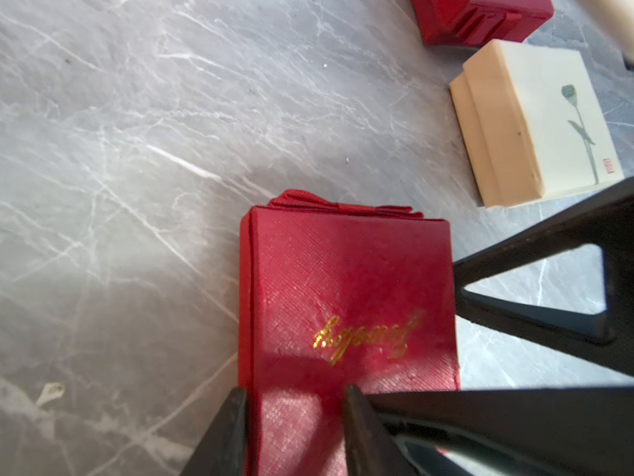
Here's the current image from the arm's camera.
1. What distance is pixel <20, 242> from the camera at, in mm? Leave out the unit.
96
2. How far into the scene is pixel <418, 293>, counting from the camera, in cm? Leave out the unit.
11.6
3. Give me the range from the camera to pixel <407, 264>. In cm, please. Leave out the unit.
11.6
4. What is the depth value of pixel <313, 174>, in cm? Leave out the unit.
14.9
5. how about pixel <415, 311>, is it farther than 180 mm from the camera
No.
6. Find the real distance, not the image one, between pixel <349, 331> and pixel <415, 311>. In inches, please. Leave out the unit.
1.1
